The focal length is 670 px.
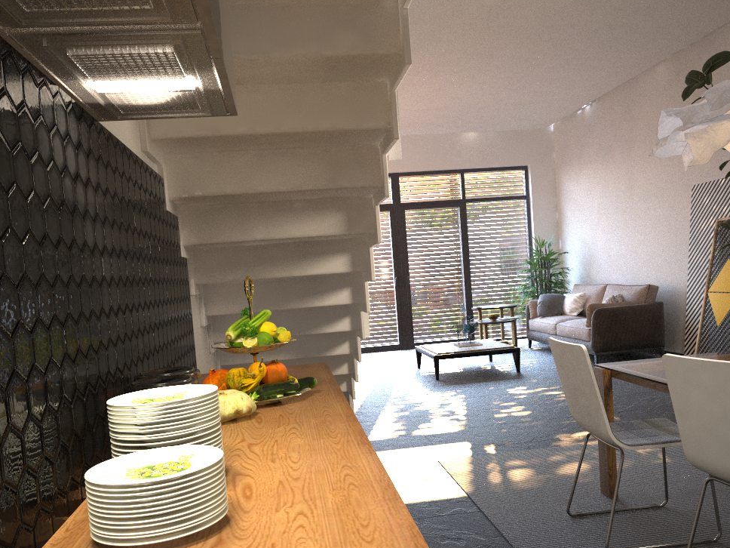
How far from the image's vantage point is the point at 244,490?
127 centimetres

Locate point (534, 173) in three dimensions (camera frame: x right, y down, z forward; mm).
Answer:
(2830, -1676, 11256)

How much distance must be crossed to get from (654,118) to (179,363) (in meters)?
7.50

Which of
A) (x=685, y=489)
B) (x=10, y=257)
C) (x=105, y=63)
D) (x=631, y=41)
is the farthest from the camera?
(x=631, y=41)

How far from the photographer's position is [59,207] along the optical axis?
1326mm

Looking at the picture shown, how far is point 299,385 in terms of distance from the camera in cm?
223

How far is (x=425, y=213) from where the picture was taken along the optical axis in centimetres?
1120

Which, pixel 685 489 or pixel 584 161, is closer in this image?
pixel 685 489

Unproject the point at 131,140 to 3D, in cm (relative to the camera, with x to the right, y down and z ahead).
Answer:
(-74, -42, 217)

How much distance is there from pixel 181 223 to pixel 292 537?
2.15 meters

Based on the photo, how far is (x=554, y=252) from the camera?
1028 cm

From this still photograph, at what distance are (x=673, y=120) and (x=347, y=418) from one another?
2001 millimetres

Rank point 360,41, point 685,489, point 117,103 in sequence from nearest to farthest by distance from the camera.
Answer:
point 117,103, point 360,41, point 685,489

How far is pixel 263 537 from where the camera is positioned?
3.36 feet

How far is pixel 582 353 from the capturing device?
111 inches

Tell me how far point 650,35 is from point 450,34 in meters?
2.07

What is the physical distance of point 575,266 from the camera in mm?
10727

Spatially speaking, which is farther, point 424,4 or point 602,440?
point 424,4

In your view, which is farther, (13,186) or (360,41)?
(360,41)

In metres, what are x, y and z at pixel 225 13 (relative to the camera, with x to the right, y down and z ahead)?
(-0.32, -0.59, 1.56)

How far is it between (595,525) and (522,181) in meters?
8.89

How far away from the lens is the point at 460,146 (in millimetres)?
11103

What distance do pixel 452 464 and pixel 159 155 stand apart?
2777 millimetres
